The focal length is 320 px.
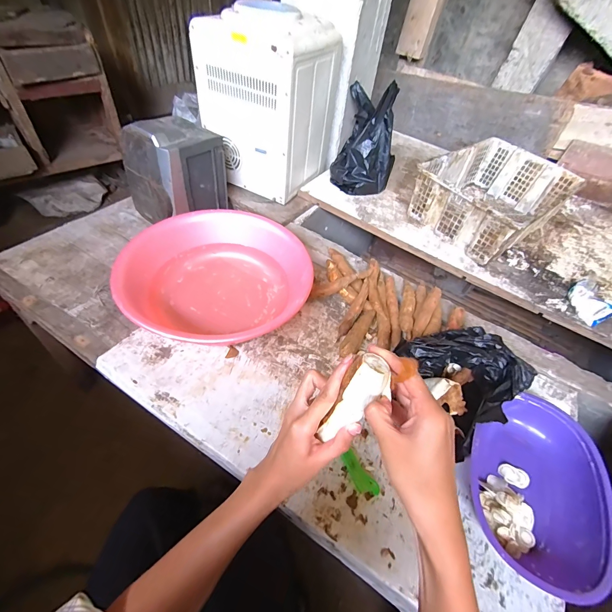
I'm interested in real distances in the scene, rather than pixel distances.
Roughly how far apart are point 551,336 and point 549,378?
3.251 feet

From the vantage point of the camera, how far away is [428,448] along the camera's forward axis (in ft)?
0.752

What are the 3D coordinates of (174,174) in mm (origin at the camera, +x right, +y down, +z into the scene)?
(-332, -332, 803)

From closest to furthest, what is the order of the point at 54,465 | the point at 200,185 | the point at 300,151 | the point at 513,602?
1. the point at 513,602
2. the point at 200,185
3. the point at 300,151
4. the point at 54,465

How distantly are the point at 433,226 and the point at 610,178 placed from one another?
2.657 feet

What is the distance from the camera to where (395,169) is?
1.248m

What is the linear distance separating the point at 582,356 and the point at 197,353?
5.231 feet

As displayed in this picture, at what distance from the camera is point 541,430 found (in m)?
0.610

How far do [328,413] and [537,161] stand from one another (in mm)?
1237

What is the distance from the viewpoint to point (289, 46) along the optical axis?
2.415 ft

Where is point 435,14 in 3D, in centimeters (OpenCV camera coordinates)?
(48.7, -109.8, 119.9)

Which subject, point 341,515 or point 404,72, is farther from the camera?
point 404,72

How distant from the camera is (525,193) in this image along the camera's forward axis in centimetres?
112.3

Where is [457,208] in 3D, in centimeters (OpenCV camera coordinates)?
(42.7, -27.5, 89.4)

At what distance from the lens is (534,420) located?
2.031ft

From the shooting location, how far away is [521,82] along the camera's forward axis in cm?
213.4

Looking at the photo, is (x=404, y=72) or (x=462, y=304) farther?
(x=462, y=304)

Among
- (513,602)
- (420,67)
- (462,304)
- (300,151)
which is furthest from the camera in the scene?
(462,304)

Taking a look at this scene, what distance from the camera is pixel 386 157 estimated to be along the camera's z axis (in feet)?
3.427

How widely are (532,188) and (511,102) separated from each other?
0.383m

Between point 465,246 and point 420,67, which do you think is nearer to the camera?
point 465,246

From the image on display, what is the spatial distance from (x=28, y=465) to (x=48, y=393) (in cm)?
23.9

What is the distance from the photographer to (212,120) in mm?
959
